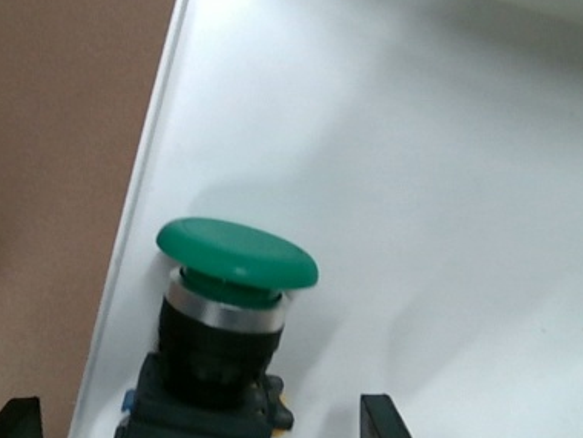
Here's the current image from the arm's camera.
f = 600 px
Operator: Depth to the spot at (125, 278), please. (in inches) Format: JSON
Robot: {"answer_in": 6.8}
Operator: please estimate depth for the spot at (92, 79)
(in inches) Format: JSON
Robot: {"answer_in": 8.9}
Operator: What's the depth of the spot at (31, 43) in this frame in inches? Format: JSON
Robot: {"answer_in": 8.6}
